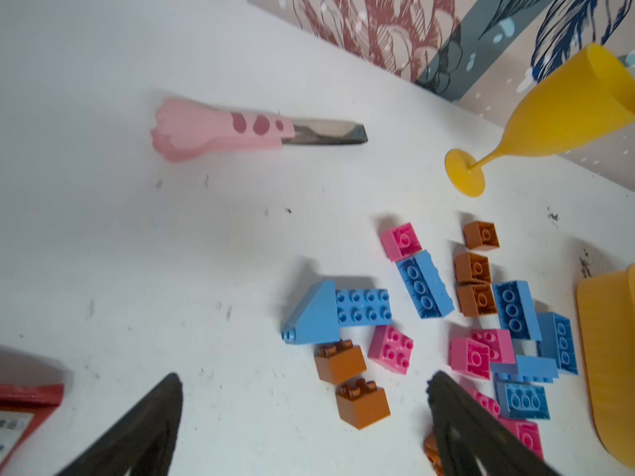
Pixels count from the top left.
<question>I'm trying to figure out which is closer to the gripper's fingertips, the brown-orange lego at column 482, row 238 or the orange-brown brick at column 339, row 359. Which is it?
(A) the brown-orange lego
(B) the orange-brown brick</question>
<answer>B</answer>
<question>If the robot picked up the brown brick at column 476, row 294, which horizontal direction would it need to carry it to reach the orange-brown brick at column 339, row 359?
(A) left
(B) right</question>
<answer>A</answer>
<question>Would a 300 mm advance along the gripper axis leave the fingertips short of the level of the brown brick at column 476, row 294?
(A) Yes
(B) No</question>
<answer>B</answer>
